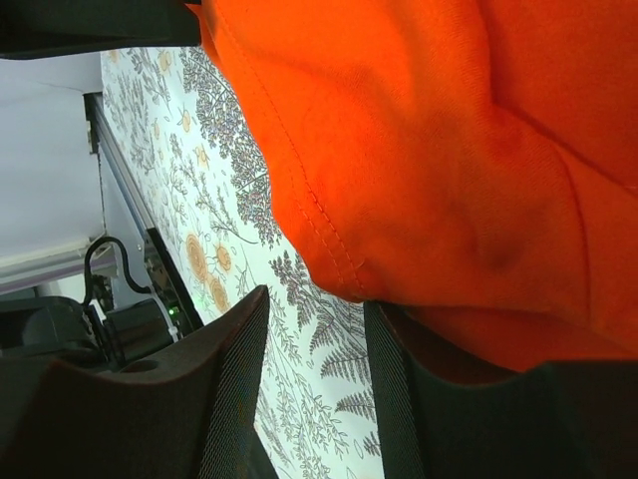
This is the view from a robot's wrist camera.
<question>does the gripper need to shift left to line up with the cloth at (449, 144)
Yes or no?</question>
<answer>no</answer>
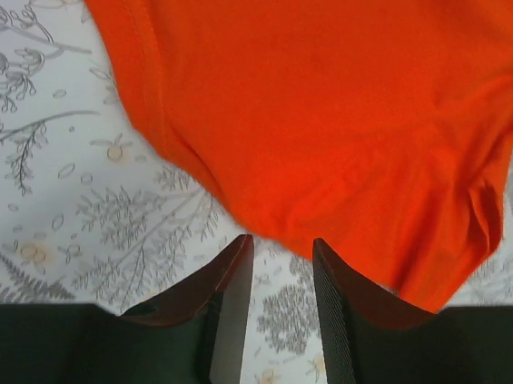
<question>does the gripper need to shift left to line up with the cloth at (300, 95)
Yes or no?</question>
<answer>no</answer>
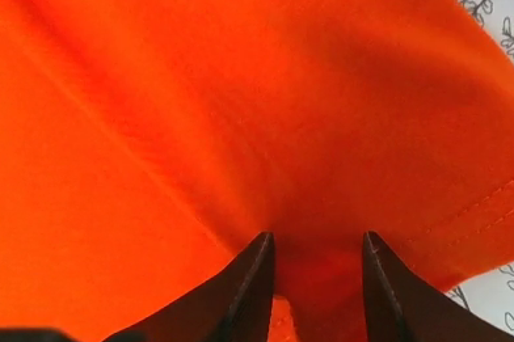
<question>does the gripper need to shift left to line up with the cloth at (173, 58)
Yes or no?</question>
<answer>yes</answer>
